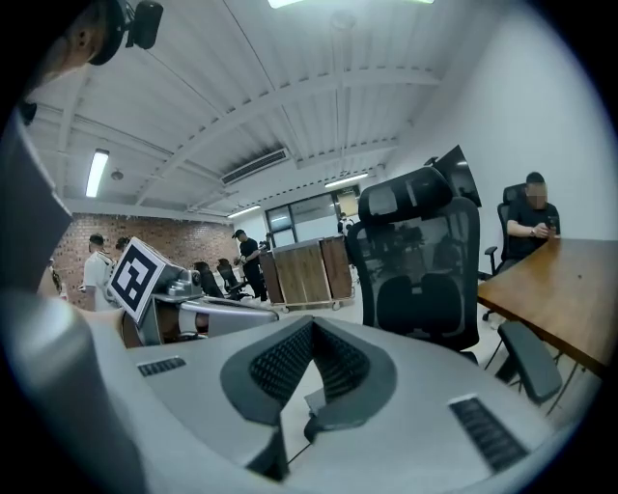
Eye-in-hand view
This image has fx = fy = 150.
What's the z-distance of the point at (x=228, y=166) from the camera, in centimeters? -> 239.4 cm.
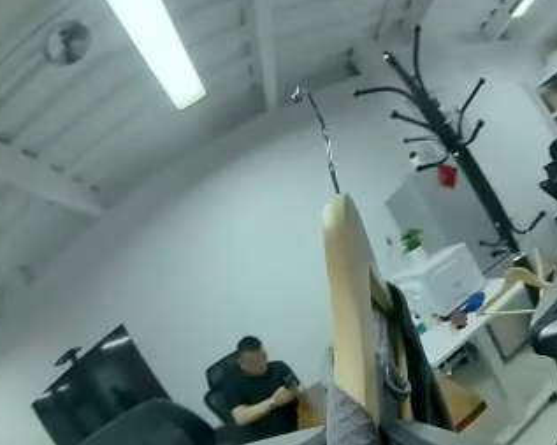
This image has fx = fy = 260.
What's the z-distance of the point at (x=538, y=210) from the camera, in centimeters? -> 179.0 cm.
